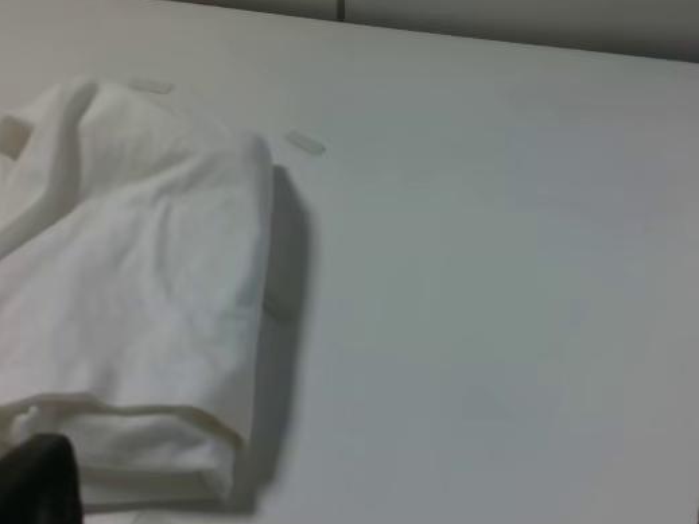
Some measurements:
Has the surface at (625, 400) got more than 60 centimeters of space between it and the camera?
No.
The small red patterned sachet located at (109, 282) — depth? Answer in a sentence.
I can't find the small red patterned sachet in this picture.
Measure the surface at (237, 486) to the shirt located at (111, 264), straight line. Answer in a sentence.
In the real scene, the surface at (237, 486) and the shirt located at (111, 264) are separated by 12.2 centimeters, point to point.
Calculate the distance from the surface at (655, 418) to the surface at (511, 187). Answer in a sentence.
A straight line from the surface at (655, 418) to the surface at (511, 187) would be 18.3 centimeters long.
